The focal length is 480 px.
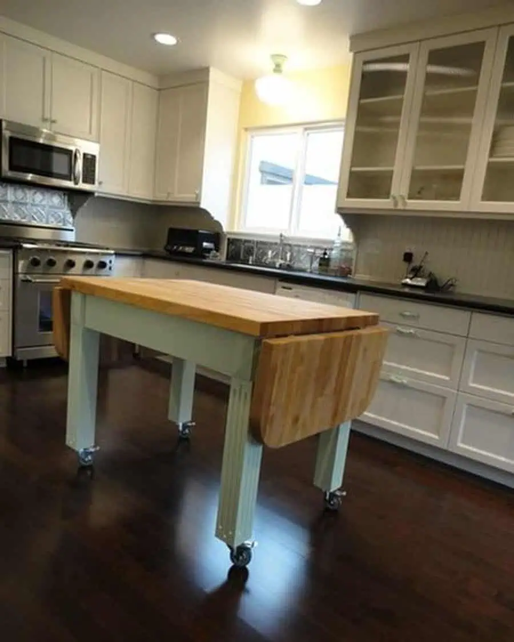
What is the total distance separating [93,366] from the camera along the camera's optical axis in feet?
6.91

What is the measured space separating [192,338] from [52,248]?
7.63ft

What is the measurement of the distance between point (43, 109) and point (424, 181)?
2.88 m

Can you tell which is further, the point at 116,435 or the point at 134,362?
the point at 134,362

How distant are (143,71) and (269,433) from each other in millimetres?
3910

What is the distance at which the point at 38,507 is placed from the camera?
1.83m

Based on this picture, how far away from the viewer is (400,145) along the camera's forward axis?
300 cm

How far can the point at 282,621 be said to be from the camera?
4.58 feet

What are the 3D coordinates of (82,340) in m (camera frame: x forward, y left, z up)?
(2.06, 0.74, -0.08)

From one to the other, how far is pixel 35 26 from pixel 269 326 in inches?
133

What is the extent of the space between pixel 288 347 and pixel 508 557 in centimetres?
127

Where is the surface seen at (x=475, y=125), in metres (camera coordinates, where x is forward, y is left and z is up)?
(2.72, -1.23, 1.10)

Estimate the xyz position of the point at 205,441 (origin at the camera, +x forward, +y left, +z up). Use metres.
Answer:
(2.63, 0.28, -0.66)

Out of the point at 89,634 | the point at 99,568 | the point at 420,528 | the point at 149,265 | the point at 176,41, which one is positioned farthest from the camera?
the point at 149,265

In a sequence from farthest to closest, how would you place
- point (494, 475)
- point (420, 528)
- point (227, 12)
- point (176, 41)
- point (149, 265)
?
point (149, 265), point (176, 41), point (227, 12), point (494, 475), point (420, 528)

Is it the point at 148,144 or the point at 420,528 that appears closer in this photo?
the point at 420,528

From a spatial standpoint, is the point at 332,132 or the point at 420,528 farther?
the point at 332,132

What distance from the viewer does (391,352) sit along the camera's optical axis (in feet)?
9.15

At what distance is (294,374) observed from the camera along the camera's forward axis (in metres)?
1.48

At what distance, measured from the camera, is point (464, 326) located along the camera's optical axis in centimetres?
249

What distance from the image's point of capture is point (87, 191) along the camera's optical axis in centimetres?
402

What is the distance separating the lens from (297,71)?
3.84 m

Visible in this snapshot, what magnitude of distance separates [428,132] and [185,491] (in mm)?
2461
